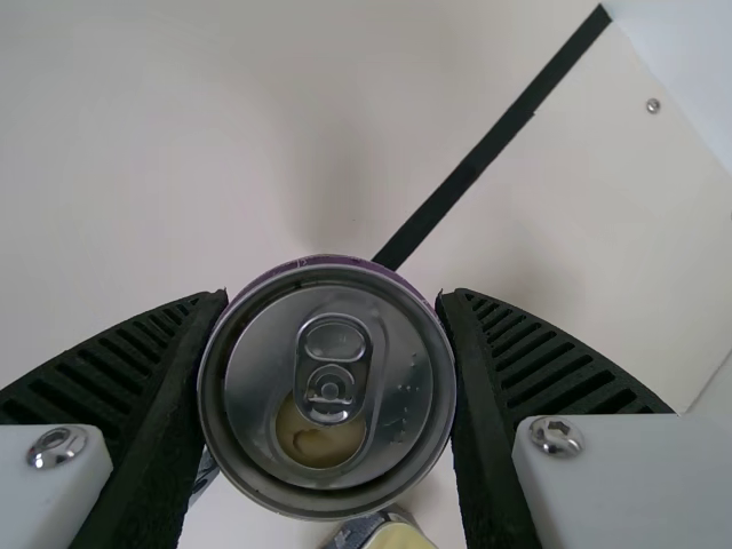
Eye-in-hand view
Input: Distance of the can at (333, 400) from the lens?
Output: About 0.090 m.
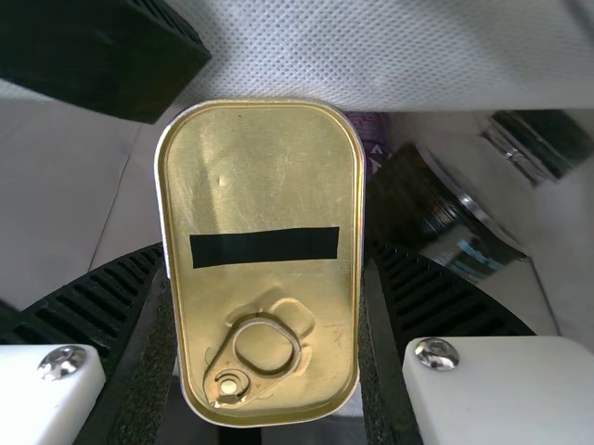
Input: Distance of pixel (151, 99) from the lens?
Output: About 0.081 m.
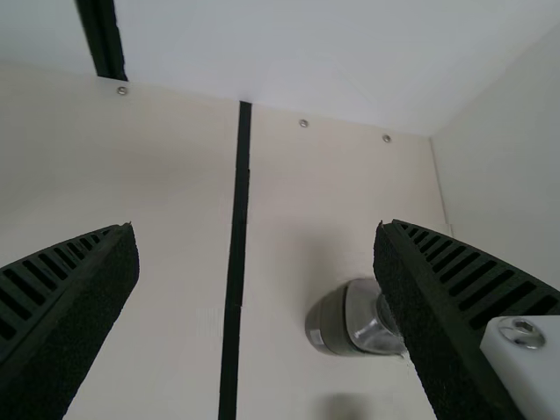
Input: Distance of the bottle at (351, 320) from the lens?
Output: About 0.294 m.
